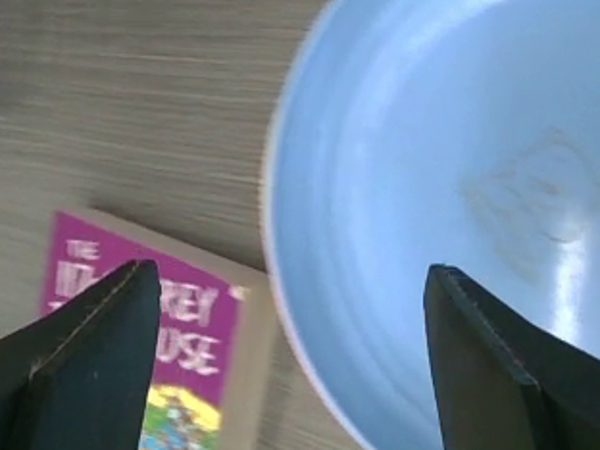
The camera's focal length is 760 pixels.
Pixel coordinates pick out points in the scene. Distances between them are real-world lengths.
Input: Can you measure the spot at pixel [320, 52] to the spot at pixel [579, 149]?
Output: 0.097m
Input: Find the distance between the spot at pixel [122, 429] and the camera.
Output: 0.120m
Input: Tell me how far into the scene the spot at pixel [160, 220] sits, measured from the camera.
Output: 0.368m
